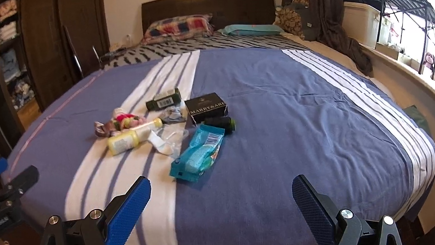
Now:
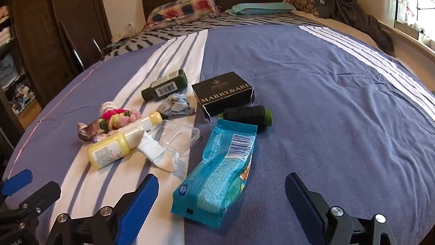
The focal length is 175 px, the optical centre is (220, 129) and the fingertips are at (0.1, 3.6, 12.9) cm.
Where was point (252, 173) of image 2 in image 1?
[219, 156]
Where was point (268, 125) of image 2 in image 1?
[233, 129]
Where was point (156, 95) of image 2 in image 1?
[157, 106]
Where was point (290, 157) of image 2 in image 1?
[245, 148]
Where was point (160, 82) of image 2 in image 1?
[161, 97]
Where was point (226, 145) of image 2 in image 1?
[204, 139]
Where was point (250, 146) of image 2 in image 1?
[218, 140]
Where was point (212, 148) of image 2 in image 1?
[196, 141]
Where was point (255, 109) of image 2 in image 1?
[224, 119]
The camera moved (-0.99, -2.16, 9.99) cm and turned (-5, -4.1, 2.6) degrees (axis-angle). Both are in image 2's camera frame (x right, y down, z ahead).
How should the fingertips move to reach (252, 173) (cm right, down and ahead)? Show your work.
Same point in image 1: (219, 156)
Lens distortion: small
Corrected for the turn = (219, 156) rotated by (5, 4.1, -2.6) degrees = (232, 140)
Disparity in y = 140 - 173 = -33 px
Pixels from centre = 140 - 129 = 11 px
Depth = (focal length * move down - pixels from centre * move ahead) / disparity = (175 * (-2.16) - 11 * 9.99) / (-33) = (-378 - 109.89) / (-33) = -487.89 / (-33) = 14.8 cm
Right of the camera = (x - centre x) * depth / focal length = (252 - 220) * 14.8 / 175 = 2.7 cm
Down from the camera = (y - centre y) * depth / focal length = (173 - 129) * 14.8 / 175 = 3.7 cm
Offset = (right, down, depth) - fingertips = (2.7, 3.7, 14.8) - (0.1, 3.6, 12.9) = (2.6, 0.1, 1.9) cm
Is that point where the fingertips would close? no
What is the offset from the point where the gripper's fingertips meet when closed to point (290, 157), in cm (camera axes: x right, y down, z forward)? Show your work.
Same point in image 1: (245, 148)
Lens distortion: too large to triangulate
Estimated depth ≈ 15.0 cm
Right of the camera ≈ 6.5 cm
Down from the camera ≈ 2.5 cm
Offset = (right, down, depth) - fingertips = (6.5, 2.5, 15.0) - (0.1, 3.6, 12.9) = (6.4, -1.1, 2.1) cm
Is that point where the fingertips would close? no
